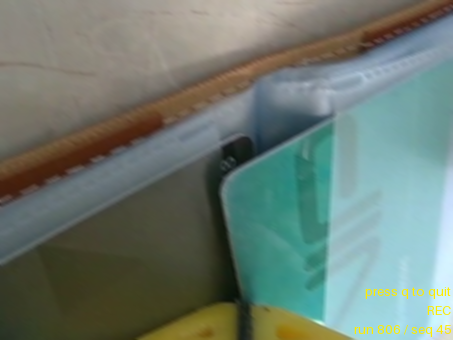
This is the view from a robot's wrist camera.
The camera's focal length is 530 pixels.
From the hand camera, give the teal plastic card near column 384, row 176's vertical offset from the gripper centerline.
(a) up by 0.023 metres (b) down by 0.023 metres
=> (a) up by 0.023 metres
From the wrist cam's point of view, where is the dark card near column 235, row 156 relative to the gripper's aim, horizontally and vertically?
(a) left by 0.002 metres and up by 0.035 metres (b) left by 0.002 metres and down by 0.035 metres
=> (a) left by 0.002 metres and up by 0.035 metres
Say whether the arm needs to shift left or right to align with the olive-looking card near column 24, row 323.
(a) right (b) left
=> (b) left
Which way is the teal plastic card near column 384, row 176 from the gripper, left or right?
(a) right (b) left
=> (a) right
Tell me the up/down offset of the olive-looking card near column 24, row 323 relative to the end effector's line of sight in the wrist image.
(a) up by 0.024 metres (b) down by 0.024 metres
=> (a) up by 0.024 metres
